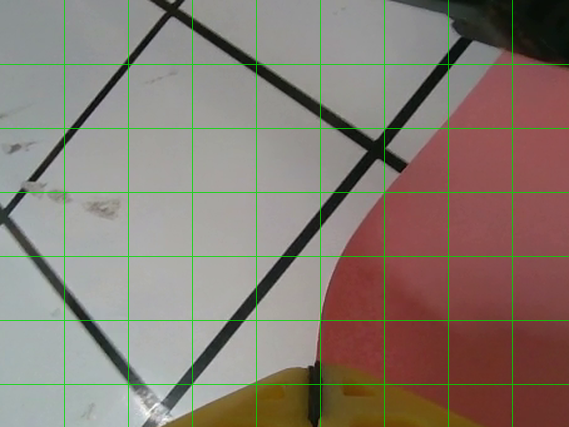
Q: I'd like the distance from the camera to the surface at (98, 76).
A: 19.1 centimetres
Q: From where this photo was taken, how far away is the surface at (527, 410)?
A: 10.7 centimetres
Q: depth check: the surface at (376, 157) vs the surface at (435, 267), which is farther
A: the surface at (376, 157)
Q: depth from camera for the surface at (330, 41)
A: 15.9 centimetres
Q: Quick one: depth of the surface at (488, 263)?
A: 11.7 centimetres
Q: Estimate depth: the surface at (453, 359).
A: 11.4 centimetres
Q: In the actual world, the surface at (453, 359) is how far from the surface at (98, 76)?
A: 16.0 centimetres
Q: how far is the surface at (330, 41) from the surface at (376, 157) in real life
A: 4.5 centimetres
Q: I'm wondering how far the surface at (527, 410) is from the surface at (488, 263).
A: 3.4 centimetres
